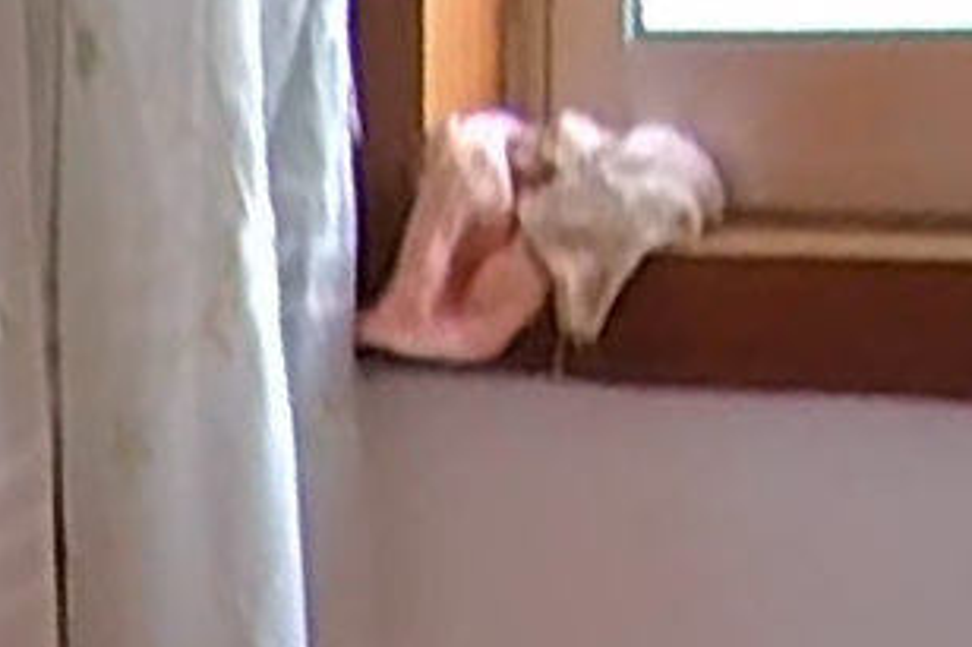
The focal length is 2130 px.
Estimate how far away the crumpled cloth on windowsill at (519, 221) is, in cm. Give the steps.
Opposite edges: (406, 223), (719, 221)
True size ≈ 12.2 cm
Size in the image = sqrt((719 - 406)^2 + (223 - 221)^2) = 313 px
Distance = focal length * true size / size in the image = 2130 * 12.2 / 313 = 83.0 cm
